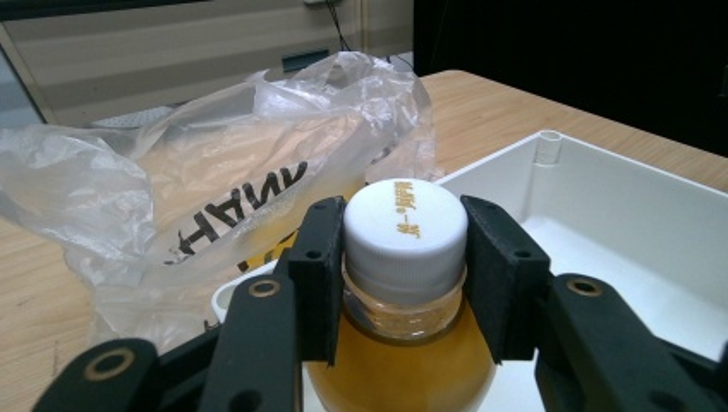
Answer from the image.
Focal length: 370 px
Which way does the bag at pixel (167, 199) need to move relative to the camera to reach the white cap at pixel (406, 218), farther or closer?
Closer.
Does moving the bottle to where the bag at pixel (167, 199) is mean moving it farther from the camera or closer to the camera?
Farther.
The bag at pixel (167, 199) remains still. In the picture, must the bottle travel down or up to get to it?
Up.
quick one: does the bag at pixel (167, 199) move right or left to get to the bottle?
Right.
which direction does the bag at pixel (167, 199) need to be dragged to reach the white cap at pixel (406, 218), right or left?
Right.
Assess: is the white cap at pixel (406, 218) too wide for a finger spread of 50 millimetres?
No.
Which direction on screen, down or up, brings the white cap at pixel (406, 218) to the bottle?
Down.
